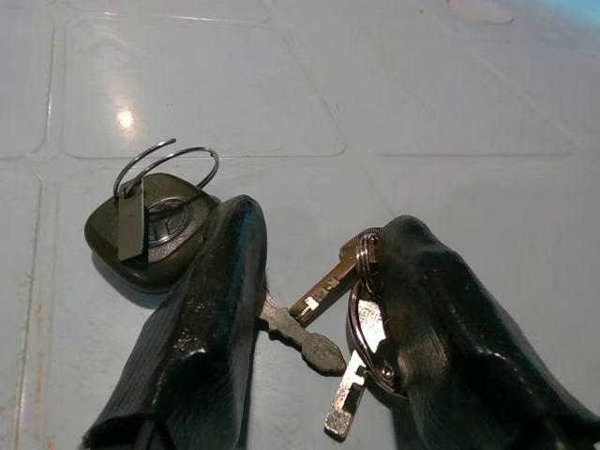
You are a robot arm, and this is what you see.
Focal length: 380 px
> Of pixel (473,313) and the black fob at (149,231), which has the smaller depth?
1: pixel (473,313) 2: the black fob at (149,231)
1: pixel (473,313)
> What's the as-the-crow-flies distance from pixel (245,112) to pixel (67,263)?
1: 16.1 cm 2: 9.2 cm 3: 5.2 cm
2: 9.2 cm
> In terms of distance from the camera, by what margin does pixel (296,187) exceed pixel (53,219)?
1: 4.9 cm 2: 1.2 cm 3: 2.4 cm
3: 2.4 cm
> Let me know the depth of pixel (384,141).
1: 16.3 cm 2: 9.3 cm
1: 16.3 cm
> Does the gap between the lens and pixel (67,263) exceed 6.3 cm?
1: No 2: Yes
2: Yes
